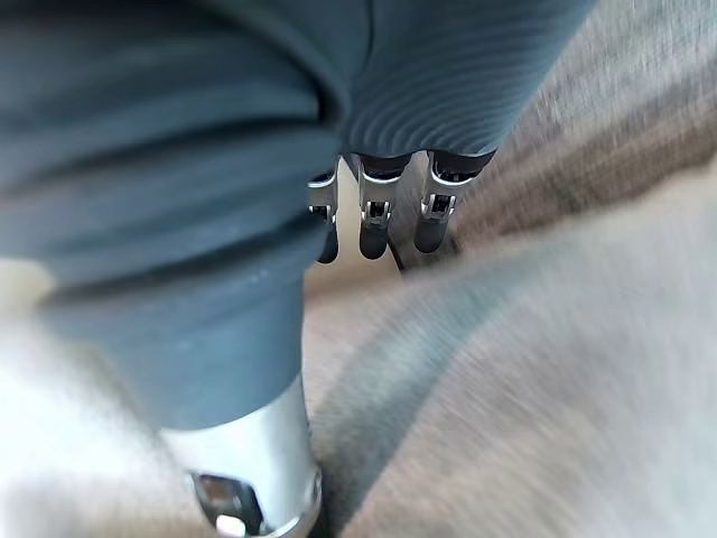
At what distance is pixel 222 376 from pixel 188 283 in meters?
0.020

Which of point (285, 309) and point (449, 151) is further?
point (449, 151)

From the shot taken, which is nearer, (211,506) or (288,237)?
(288,237)

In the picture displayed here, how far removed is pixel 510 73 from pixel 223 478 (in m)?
0.110

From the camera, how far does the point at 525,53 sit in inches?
2.55

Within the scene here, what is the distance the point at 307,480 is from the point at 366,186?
117 millimetres

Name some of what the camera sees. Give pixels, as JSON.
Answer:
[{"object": "cushion", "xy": [537, 370]}]

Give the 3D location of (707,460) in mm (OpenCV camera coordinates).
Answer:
(89, 44, 81)

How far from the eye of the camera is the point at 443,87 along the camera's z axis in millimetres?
70

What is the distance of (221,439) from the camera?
0.071 m

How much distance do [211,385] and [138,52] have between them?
54 millimetres

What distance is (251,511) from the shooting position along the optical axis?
0.088 m

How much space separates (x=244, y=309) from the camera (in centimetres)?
6.2

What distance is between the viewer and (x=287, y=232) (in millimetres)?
66

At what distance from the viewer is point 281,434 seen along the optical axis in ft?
0.263

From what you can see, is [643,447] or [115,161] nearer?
[115,161]

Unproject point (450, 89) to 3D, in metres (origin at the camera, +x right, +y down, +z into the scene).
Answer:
(0.021, -0.041, 0.071)

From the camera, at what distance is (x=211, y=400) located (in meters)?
0.067
